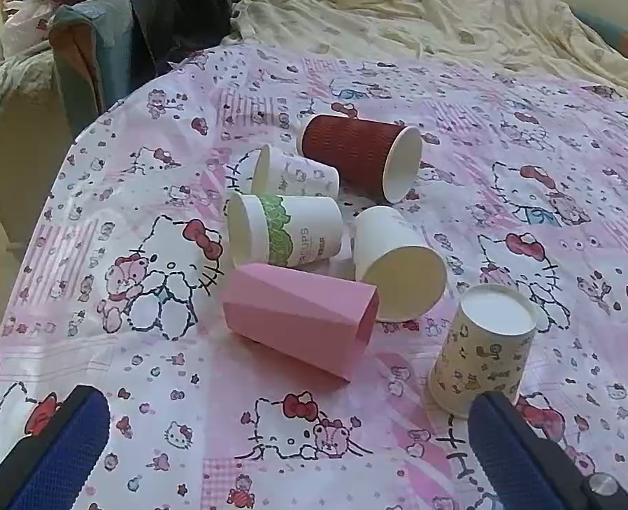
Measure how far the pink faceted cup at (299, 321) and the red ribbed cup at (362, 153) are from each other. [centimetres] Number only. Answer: 23.2
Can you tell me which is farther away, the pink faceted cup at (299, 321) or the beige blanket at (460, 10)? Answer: beige blanket
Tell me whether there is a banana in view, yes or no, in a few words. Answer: No, no banana.
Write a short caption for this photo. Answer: Paper cups on a Hello Kitty sheet
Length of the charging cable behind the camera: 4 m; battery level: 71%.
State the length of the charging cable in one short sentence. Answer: The charging cable is 4 m long.
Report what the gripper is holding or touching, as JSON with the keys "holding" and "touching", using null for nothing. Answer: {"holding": null, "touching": null}
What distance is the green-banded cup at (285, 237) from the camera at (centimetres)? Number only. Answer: 32.8
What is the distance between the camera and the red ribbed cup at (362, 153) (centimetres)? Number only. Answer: 43.6
